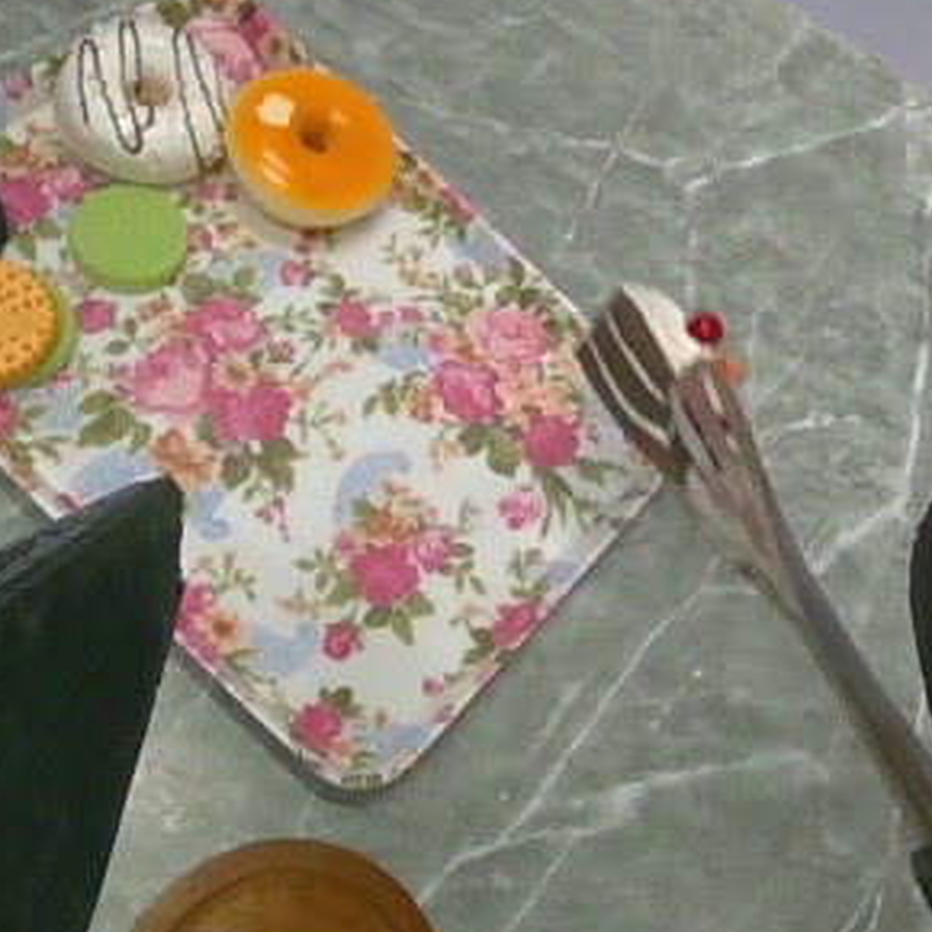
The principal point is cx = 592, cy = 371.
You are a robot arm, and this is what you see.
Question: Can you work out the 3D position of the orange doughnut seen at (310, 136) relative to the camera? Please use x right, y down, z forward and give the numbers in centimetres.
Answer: (-11.7, -9.7, 52.0)

